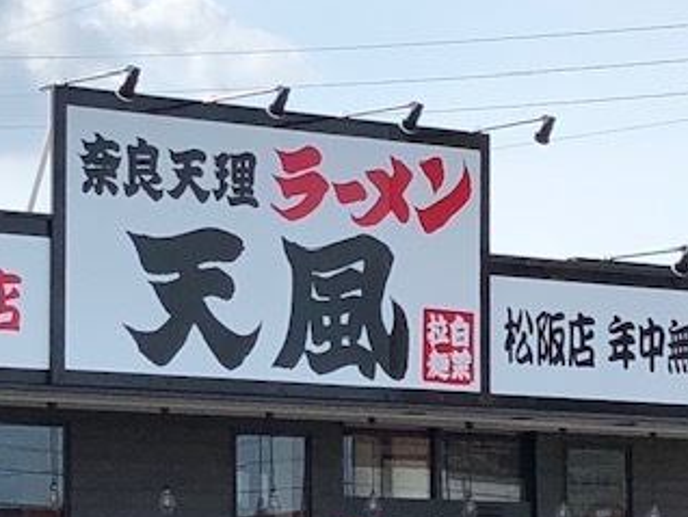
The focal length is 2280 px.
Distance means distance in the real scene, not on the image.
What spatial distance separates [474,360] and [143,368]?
118 inches

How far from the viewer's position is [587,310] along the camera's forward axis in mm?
18629

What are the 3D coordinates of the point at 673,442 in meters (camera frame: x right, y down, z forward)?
(3.05, 1.70, 21.08)

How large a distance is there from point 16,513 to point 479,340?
12.6ft

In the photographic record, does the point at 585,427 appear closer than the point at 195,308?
No

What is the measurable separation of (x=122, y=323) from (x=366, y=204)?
2.36m

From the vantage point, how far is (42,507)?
17377 mm

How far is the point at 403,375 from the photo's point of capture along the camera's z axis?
686 inches

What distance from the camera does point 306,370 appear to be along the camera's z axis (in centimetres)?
1692

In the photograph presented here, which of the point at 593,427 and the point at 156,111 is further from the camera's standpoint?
the point at 593,427

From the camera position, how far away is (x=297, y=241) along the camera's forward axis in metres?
17.0

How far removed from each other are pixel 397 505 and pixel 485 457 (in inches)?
44.4

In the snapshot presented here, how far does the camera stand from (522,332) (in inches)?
716

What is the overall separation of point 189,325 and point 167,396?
537 millimetres

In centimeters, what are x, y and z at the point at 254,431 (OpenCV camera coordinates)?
(-73, 141, 1850)

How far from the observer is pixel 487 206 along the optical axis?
18.1 metres

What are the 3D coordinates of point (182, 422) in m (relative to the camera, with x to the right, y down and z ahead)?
(-1.29, 1.31, 18.11)

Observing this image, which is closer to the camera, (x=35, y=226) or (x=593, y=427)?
(x=35, y=226)

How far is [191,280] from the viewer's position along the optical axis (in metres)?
16.4

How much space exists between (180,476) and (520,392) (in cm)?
279

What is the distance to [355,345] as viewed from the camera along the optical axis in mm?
17198
